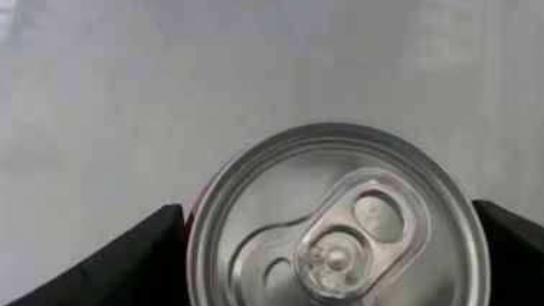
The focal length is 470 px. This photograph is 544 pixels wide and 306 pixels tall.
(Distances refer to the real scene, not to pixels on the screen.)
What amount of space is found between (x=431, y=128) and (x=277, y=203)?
15.5 cm

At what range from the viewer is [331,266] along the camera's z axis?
82 millimetres

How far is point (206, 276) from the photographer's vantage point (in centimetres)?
8.3

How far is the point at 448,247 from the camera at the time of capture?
0.276 feet

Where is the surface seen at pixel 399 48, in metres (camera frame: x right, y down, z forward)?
(0.066, -0.054, 0.238)

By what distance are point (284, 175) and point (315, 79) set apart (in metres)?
0.155

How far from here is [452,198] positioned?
0.287 ft

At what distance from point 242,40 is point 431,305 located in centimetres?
19.7

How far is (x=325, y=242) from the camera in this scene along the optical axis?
0.278 ft

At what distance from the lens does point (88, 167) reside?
24.1 centimetres

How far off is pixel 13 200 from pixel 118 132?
63mm

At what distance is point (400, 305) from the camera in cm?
8.0

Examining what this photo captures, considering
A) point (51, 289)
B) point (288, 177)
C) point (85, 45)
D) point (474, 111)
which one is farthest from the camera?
point (85, 45)

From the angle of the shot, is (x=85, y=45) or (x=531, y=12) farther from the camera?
(x=85, y=45)

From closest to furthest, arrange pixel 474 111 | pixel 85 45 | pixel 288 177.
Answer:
pixel 288 177
pixel 474 111
pixel 85 45

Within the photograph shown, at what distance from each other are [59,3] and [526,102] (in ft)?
0.861

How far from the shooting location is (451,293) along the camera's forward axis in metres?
0.081

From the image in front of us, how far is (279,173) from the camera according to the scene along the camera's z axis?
9.1 cm

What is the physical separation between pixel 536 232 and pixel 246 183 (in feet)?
0.183

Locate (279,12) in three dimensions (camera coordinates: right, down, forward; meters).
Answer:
(0.004, -0.077, 0.254)

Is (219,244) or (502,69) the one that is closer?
(219,244)

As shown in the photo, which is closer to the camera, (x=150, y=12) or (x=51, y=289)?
(x=51, y=289)

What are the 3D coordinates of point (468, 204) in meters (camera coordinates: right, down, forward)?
(0.037, 0.010, 0.087)
